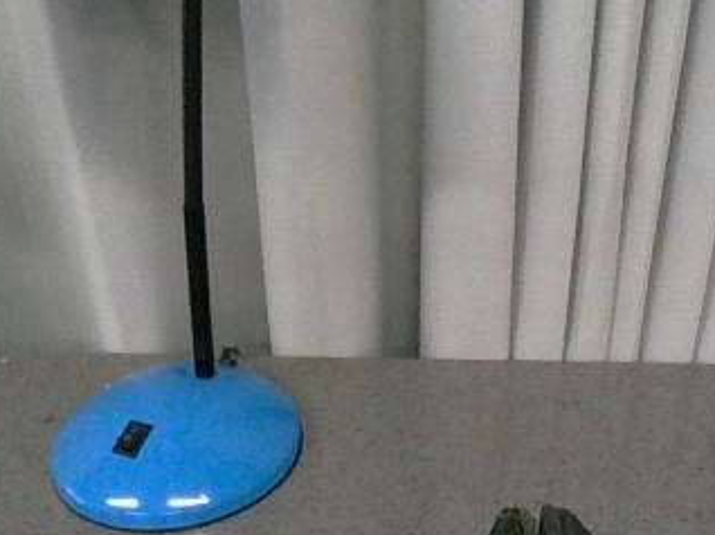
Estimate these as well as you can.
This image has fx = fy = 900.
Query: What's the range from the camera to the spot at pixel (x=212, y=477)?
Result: 47.5 centimetres.
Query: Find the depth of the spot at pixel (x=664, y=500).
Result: 46.5 centimetres.
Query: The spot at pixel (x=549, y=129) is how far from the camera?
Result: 51.0 centimetres.
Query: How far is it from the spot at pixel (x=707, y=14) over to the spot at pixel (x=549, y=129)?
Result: 10.3 centimetres.
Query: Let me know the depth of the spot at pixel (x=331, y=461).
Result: 50.8 centimetres.
